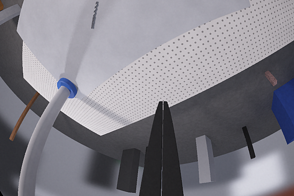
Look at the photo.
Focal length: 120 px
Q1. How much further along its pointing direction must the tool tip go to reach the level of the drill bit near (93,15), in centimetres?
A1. 15.1 cm.

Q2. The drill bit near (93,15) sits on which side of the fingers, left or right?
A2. Left.

